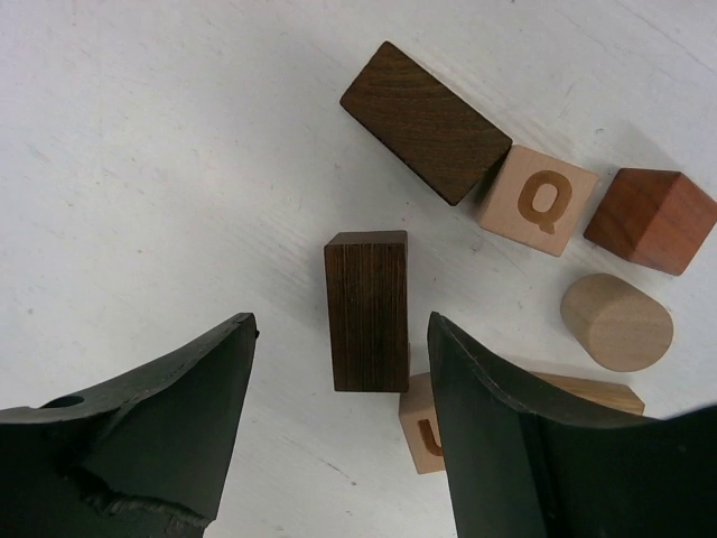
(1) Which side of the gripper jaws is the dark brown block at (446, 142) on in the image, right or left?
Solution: Right.
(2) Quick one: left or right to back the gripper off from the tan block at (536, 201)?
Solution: Left.
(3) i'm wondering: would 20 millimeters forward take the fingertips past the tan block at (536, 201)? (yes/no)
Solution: No.
